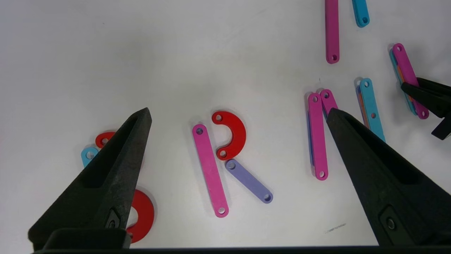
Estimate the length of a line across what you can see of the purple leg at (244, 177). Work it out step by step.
Actual size ≈ 8.9 cm
Edge pixels: (227, 161), (271, 201)
Apparent size = √((271 − 227)² + (201 − 161)²) = 59 px
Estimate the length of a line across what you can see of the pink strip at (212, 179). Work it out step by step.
Actual size ≈ 13.2 cm
Edge pixels: (197, 124), (223, 217)
Apparent size = √((223 − 197)² + (217 − 124)²) = 97 px
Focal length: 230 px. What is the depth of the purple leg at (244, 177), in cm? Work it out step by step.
Distance from the camera = focal length × actual size ÷ apparent size = 230 × 8.9 ÷ 59 = 34.7 cm
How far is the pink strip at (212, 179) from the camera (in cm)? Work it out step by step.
Distance from the camera = focal length × actual size ÷ apparent size = 230 × 13.2 ÷ 97 = 31.3 cm
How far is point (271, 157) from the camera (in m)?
0.334
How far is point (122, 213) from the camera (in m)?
0.086
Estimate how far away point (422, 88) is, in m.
0.347
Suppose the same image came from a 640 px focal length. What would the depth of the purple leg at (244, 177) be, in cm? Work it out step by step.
Distance from the camera = focal length × actual size ÷ apparent size = 640 × 8.9 ÷ 59 = 96.5 cm
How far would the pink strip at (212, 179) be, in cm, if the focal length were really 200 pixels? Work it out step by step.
Distance from the camera = focal length × actual size ÷ apparent size = 200 × 13.2 ÷ 97 = 27.2 cm
